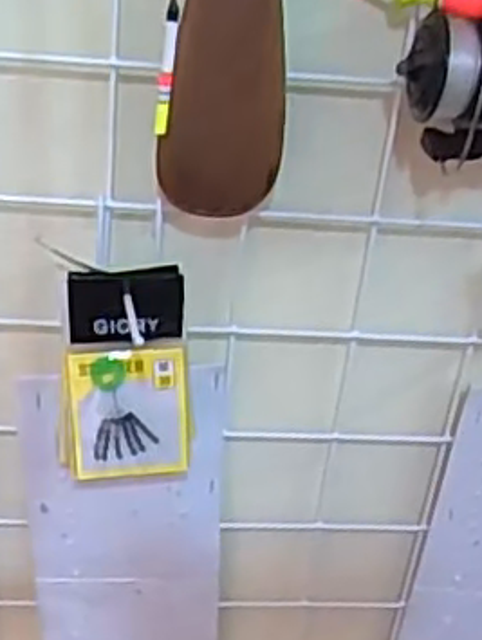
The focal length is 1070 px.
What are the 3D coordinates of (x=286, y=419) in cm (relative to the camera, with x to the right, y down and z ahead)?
(2.3, 5.0, 53.3)

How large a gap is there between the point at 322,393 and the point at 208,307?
0.07 metres

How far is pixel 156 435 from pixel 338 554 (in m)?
0.16

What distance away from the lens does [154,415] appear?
478 millimetres

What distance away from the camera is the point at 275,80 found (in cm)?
43.3

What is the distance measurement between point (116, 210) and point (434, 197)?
0.14 metres

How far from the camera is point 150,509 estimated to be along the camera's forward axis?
538 millimetres

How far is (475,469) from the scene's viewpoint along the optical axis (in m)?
0.54

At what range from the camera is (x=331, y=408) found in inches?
21.11

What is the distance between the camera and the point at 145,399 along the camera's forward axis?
1.559 ft

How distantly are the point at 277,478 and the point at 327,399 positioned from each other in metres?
0.06

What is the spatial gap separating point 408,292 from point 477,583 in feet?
0.57

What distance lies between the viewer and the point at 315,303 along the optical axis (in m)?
0.52

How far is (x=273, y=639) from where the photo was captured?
1.995 ft

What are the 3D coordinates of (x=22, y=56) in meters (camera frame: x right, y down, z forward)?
(-0.087, -0.104, 0.442)

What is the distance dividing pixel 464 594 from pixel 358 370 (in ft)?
0.50

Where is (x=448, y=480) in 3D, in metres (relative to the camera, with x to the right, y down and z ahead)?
(0.108, 0.083, 0.549)

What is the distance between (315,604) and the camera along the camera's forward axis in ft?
1.97

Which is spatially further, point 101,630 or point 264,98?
point 101,630
